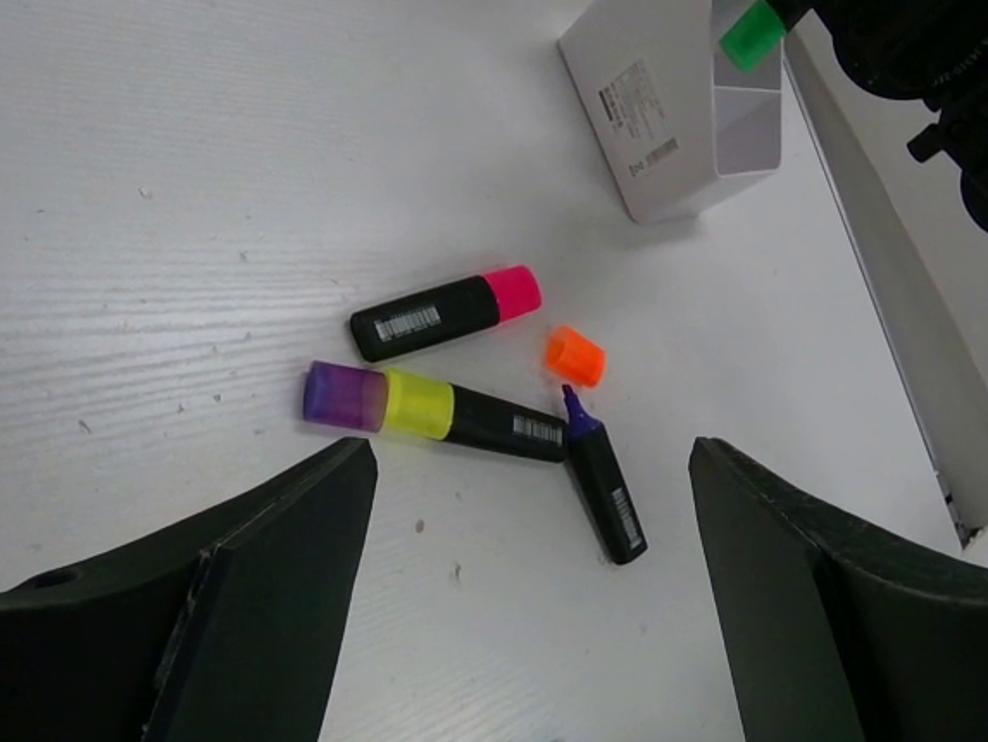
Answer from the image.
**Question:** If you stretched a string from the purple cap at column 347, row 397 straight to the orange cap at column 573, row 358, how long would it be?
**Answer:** About 0.134 meters, straight-line.

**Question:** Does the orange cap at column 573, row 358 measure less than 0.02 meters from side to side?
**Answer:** no

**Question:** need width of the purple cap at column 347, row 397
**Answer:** Approximately 0.031 meters.

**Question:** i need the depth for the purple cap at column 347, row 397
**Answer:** It's roughly 0.274 meters from the lens.

